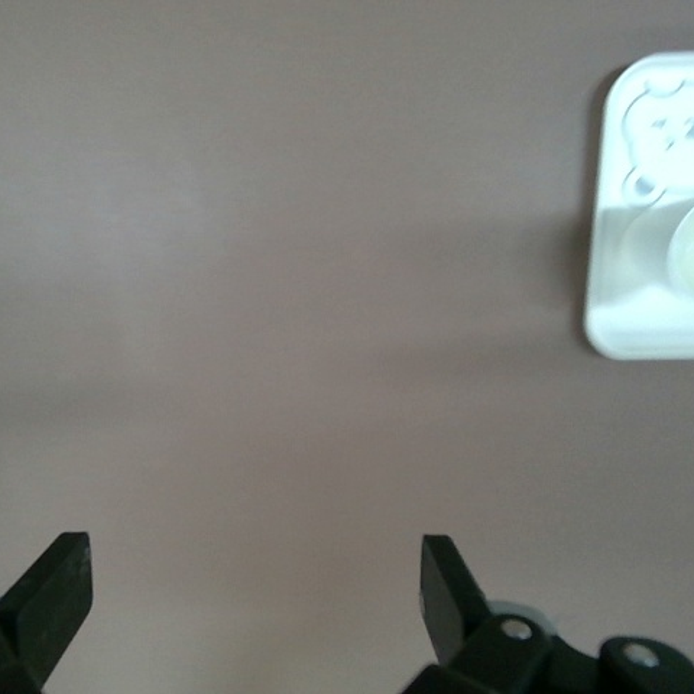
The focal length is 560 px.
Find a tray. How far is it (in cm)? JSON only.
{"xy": [633, 311], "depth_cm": 43.5}
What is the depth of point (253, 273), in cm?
45.7
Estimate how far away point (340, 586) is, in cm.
51.6
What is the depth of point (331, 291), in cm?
45.6
